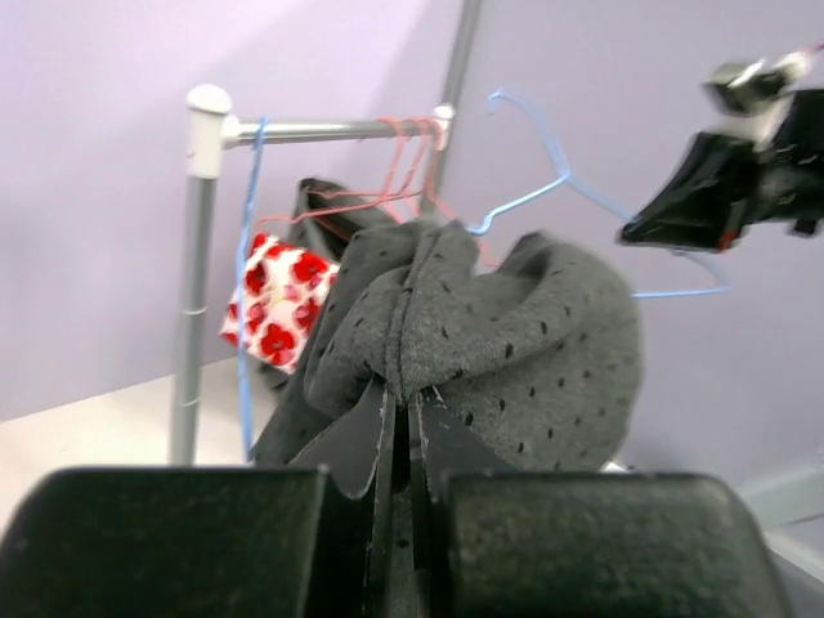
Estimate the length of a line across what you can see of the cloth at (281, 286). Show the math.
Real span ~ 17.4 cm
Opposite edges: (252, 355), (299, 247)
Span in the image = sqrt((299 - 252)**2 + (355 - 247)**2) = 118 px
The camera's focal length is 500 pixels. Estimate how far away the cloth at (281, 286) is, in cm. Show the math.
Distance from the camera = focal length * real span / span in the image = 500 * 17.4 / 118 = 73.7 cm
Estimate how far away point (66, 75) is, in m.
0.59
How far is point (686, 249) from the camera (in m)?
0.47
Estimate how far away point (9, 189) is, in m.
0.60
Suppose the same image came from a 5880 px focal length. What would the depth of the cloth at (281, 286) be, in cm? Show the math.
Distance from the camera = focal length * real span / span in the image = 5880 * 17.4 / 118 = 867.1 cm
